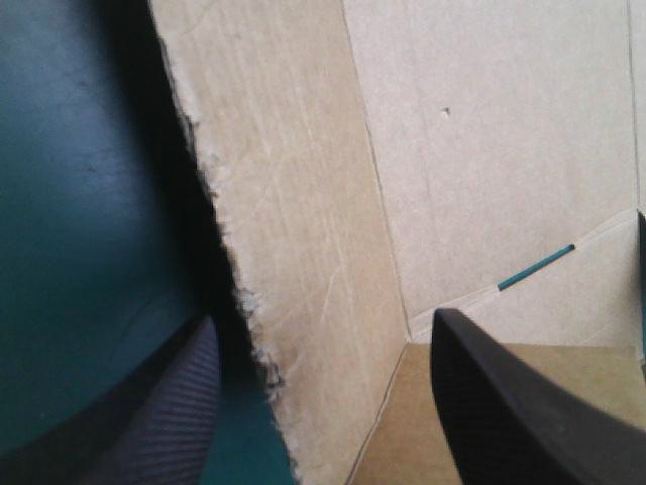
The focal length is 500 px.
- the box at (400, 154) forward offset from fingertips along the approach axis (centimeters): 9.7
- the box up/down from approach axis (gripper frame) (centimeters; count down as positive): -2.5
- the box lateral offset from jaws (centimeters; use signs: + is right): +3.2
